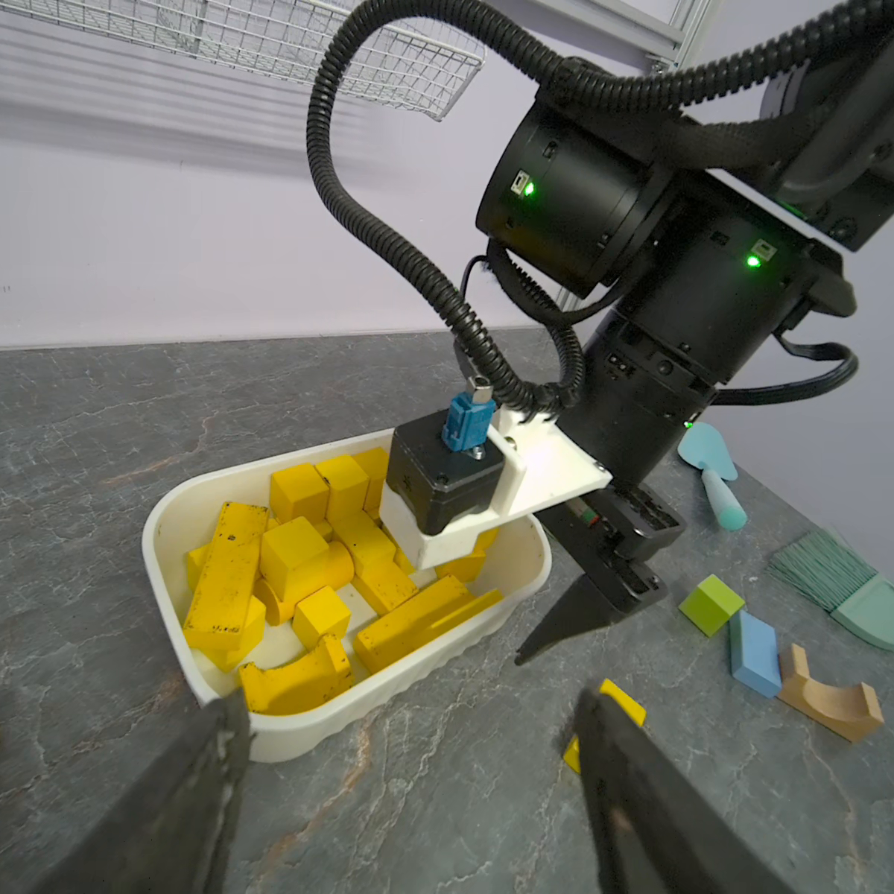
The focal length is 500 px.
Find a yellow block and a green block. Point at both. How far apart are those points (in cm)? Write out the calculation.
Yellow block: pixel (217, 616), depth ~ 27.2 cm
Green block: pixel (714, 600), depth ~ 40.3 cm
Difference in the image plane ~ 35.2 cm
Depth difference = 40.3 - 27.2 = 13.1 cm
Straight-line distance = sqrt(difference in the image plane**2 + depth difference**2) = sqrt(35.2**2 + 13.1**2) = 37.6 cm
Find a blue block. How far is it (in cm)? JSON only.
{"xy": [753, 635], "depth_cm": 40.2}
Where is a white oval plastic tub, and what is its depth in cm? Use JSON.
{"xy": [182, 516], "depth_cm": 31.1}
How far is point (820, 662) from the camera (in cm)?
42.1
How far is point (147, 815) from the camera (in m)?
0.065
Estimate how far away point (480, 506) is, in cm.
22.2
